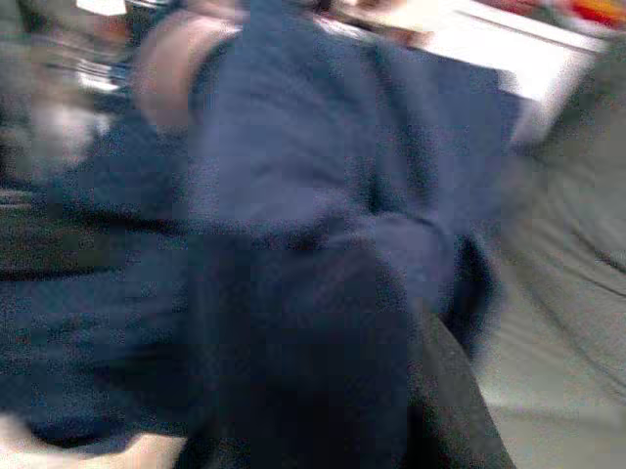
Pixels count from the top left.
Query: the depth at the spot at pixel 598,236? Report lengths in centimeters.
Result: Approximately 71 centimetres.
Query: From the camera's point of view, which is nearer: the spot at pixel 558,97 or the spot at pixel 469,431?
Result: The spot at pixel 469,431 is nearer.
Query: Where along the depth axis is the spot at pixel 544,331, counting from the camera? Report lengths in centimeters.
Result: Roughly 68 centimetres.
